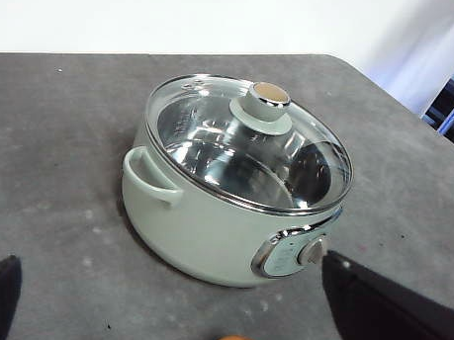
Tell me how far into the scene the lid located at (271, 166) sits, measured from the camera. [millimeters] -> About 599 millimeters.
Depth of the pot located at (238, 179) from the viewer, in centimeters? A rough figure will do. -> About 59 centimeters.
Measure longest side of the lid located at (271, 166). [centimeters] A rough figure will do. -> About 24 centimeters.
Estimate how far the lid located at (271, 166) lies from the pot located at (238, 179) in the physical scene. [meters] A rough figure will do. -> About 0.05 meters.
